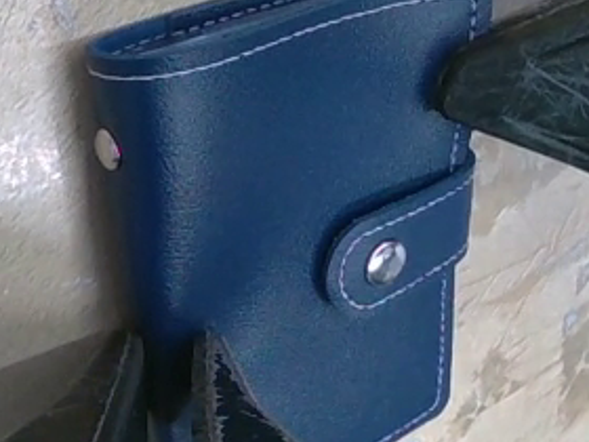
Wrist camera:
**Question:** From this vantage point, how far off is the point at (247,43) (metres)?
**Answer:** 0.124

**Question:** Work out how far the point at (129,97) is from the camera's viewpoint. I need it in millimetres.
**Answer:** 118

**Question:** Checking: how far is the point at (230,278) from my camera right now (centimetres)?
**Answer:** 13.9

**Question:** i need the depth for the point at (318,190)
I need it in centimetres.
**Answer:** 14.5

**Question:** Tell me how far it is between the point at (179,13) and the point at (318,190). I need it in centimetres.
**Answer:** 3.9

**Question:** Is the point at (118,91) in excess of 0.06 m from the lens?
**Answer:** Yep

